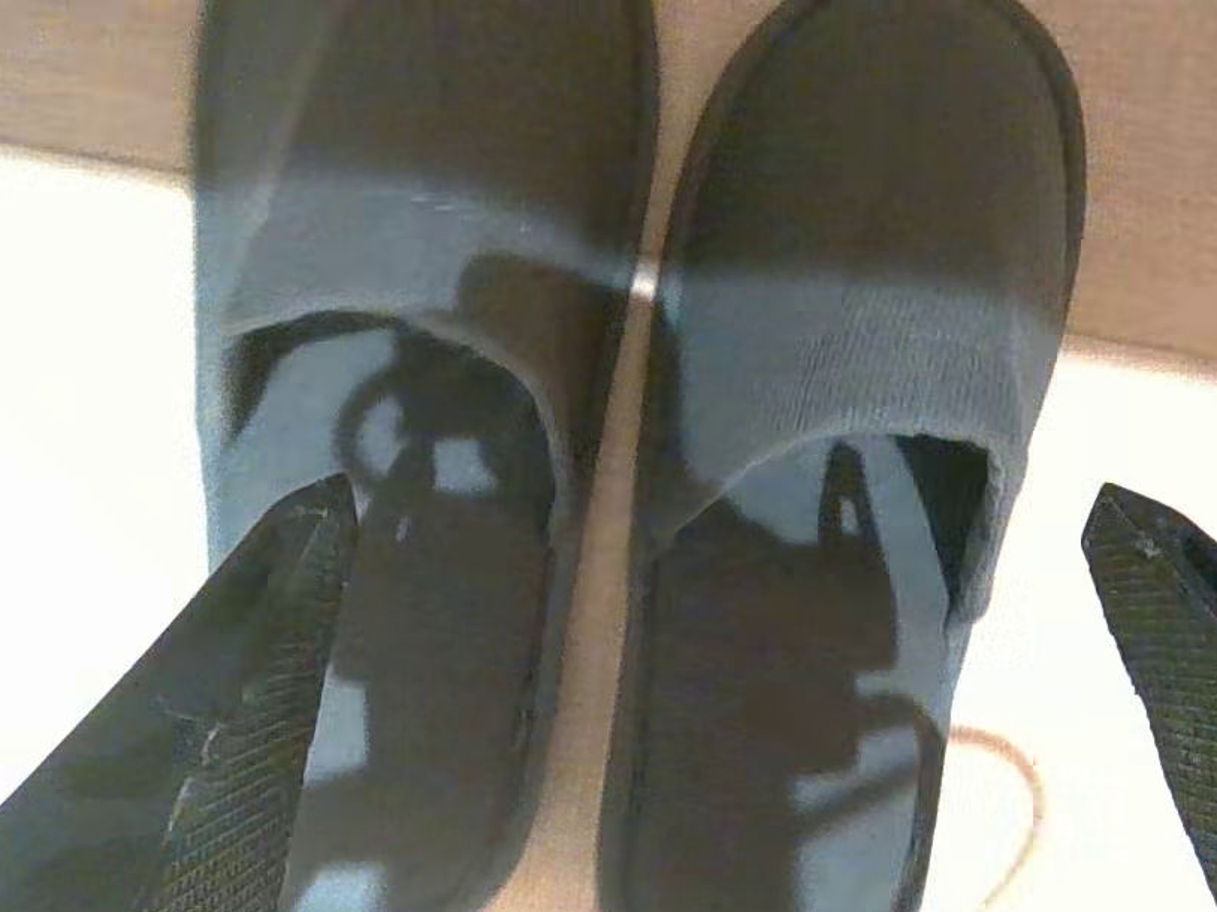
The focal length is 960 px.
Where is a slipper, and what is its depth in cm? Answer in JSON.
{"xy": [420, 136], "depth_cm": 20.7}
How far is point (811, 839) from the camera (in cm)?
24.0
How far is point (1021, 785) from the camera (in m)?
0.264
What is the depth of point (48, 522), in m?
0.222
